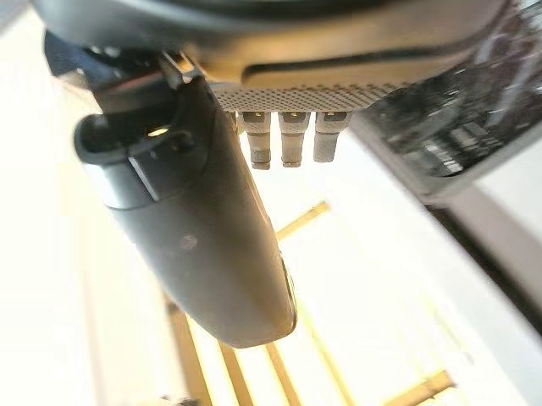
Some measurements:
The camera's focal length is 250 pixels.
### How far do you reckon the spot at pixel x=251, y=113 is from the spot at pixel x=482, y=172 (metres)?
About 0.307 metres.

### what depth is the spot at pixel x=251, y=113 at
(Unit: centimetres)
The depth is 13.1 centimetres.

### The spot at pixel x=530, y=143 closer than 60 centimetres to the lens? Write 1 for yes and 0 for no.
1

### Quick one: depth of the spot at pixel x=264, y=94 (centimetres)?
It's 8.5 centimetres away.

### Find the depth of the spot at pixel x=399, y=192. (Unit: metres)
It's roughly 0.317 metres from the lens.

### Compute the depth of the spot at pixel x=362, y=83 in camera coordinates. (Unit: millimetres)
About 65 millimetres.

